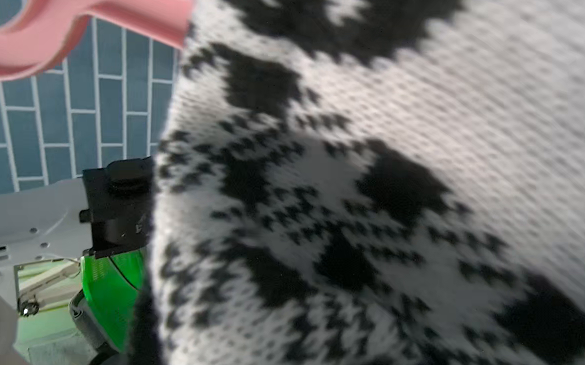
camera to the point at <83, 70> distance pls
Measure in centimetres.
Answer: 60.3 cm
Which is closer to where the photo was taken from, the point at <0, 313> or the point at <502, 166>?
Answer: The point at <502, 166>
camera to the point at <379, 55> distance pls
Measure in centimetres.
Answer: 6.0 cm
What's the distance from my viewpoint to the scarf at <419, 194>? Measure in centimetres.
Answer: 7.1 cm
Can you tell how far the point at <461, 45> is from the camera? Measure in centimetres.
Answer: 5.3 cm
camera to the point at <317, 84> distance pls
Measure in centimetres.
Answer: 7.1 cm
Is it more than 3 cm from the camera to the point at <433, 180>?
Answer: Yes
